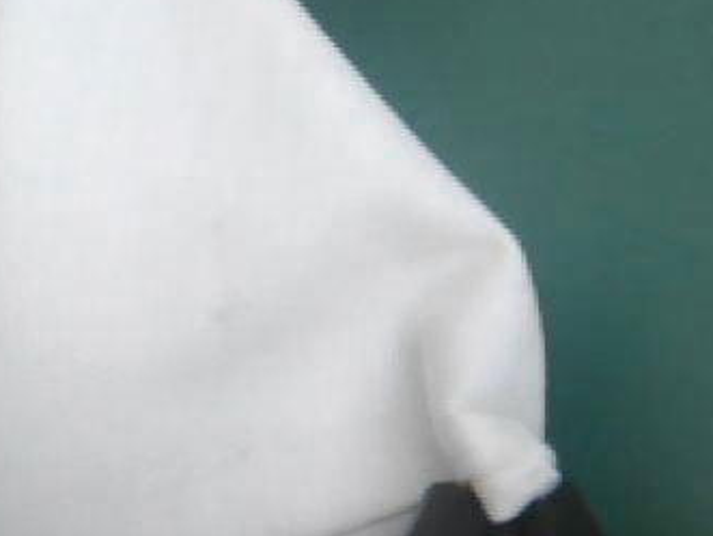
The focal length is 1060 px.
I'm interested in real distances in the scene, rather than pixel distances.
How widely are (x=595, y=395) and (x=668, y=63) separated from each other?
4.4cm

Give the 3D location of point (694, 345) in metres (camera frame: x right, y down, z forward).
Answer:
(0.043, 0.010, 0.131)

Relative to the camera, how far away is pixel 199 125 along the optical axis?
14.0 centimetres

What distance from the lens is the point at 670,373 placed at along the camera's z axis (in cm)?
13.1

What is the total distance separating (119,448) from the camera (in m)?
0.136

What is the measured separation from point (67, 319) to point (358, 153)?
0.042 m

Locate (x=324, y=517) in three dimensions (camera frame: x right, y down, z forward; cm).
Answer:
(-0.4, 3.0, 12.9)

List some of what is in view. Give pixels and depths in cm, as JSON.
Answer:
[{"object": "cloth", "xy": [119, 311], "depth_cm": 13.8}, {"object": "T-shirt", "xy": [498, 463], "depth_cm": 11.6}]

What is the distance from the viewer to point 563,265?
0.134m

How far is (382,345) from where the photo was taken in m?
0.130

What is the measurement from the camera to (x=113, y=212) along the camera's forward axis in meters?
0.140

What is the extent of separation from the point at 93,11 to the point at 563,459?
0.083m

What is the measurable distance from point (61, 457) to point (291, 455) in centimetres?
2.9

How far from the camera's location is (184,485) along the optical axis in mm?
134

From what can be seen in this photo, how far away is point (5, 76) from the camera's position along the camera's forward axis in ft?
0.465
